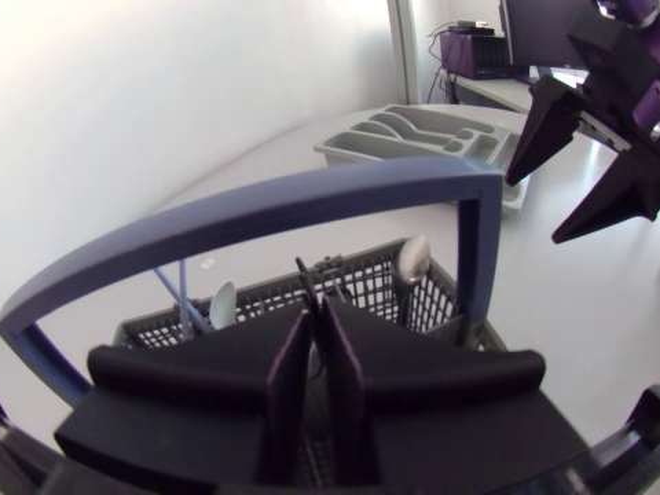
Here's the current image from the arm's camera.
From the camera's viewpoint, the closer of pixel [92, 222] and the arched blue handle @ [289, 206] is the arched blue handle @ [289, 206].
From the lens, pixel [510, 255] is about 13.2 inches away.
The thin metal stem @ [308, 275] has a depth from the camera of 8.0 inches.
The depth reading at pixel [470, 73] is 41.5 inches.
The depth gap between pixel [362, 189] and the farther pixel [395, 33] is 25.7 inches.
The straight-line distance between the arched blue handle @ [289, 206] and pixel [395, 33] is 36.2 inches.
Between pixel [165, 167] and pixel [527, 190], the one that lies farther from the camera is pixel [165, 167].
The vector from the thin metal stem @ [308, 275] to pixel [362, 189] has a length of 4.9 inches.
